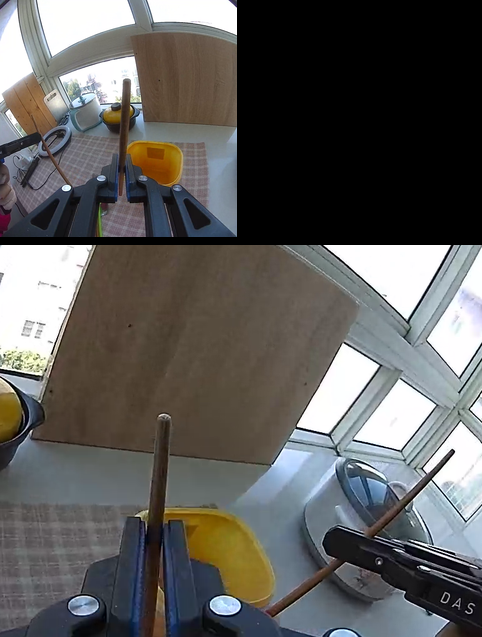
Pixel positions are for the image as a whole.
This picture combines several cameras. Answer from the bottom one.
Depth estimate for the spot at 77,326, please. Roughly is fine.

Depth: 46 cm.

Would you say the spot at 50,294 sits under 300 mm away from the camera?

Nope.

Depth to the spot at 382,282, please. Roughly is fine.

92 cm from the camera.

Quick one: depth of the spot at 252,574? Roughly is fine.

I'd estimate 39 cm.

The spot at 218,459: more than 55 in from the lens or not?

Nope.

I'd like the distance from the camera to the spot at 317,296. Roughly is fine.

Somewhere near 68 cm.

